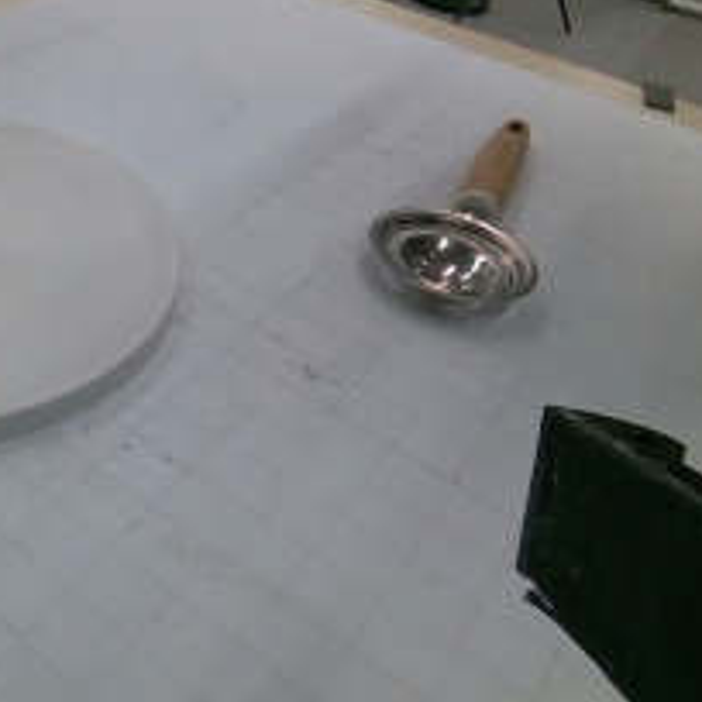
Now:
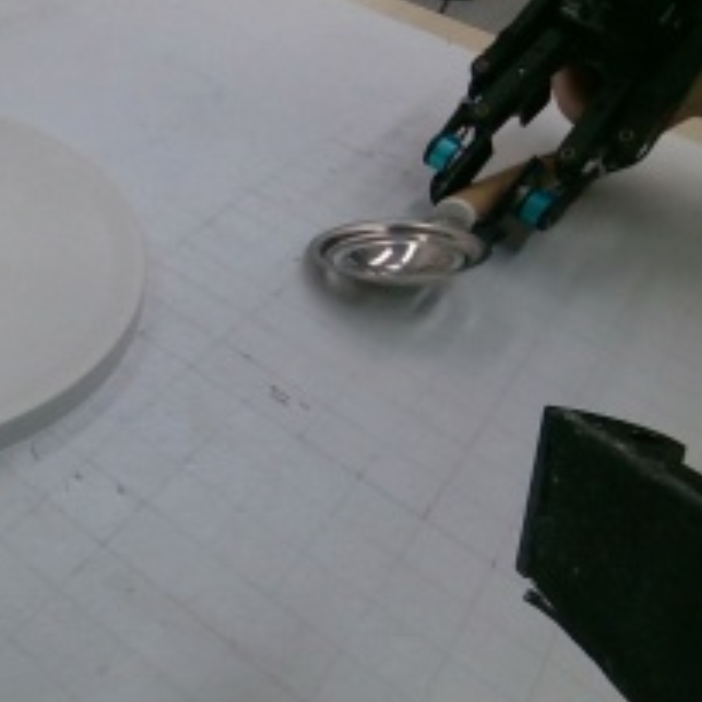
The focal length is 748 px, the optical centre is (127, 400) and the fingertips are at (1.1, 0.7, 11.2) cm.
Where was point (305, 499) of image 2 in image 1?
[340, 465]
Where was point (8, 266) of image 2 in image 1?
[53, 261]
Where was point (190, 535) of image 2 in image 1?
[233, 497]
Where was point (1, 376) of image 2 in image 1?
[50, 358]
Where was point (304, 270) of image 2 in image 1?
[331, 260]
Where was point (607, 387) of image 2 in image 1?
[628, 361]
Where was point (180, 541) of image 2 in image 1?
[224, 503]
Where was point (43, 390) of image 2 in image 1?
[88, 371]
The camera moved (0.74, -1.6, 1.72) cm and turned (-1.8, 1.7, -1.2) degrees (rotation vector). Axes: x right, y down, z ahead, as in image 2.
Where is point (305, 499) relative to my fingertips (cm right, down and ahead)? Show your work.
Match in image 1: (340, 465)
Lens distortion: small
With the camera's turn undone = (340, 465) rotated by (1.8, -1.7, 1.2) degrees = (315, 445)
Shift in y = 445 − 499 = -54 px
Pixels from centre = 445 − 400 = 45 px
Depth = (focal length × move down − pixels from centre × move ahead) ÷ shift = (748 × (-1.6) − 45 × 1.72) ÷ (-54) = (-1196.8 − 77.4) ÷ (-54) = -1274.2 ÷ (-54) = 23.6 cm
Right of the camera = (x − centre x) × depth ÷ focal length = (305 − 127) × 23.6 ÷ 748 = 5.6 cm
Down from the camera = (y − centre y) × depth ÷ focal length = (499 − 400) × 23.6 ÷ 748 = 3.1 cm
Offset = (right, down, depth) − fingertips = (5.6, 3.1, 23.6) − (1.1, 0.7, 11.2) = (4.5, 2.4, 12.4) cm
Between the fingers? no
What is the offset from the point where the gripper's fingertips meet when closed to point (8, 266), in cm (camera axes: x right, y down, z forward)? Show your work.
Match in image 1: (53, 261)
Lens distortion: small
With the camera's turn undone = (53, 261) rotated by (1.8, -1.7, 1.2) degrees = (33, 234)
Shift in y = 234 − 266 = -32 px
Pixels from centre = 234 − 400 = -166 px
Depth = (focal length × move down − pixels from centre × move ahead) ÷ shift = (748 × (-1.6) − (-166) × 1.72) ÷ (-32) = (-1196.8 − (-285.52)) ÷ (-32) = -911.28 ÷ (-32) = 28.5 cm
Right of the camera = (x − centre x) × depth ÷ focal length = (8 − 127) × 28.5 ÷ 748 = -4.5 cm
Down from the camera = (y − centre y) × depth ÷ focal length = (266 − 400) × 28.5 ÷ 748 = -5.1 cm
Offset = (right, down, depth) − fingertips = (-4.5, -5.1, 28.5) − (1.1, 0.7, 11.2) = (-5.6, -5.8, 17.3) cm
Between the fingers? no
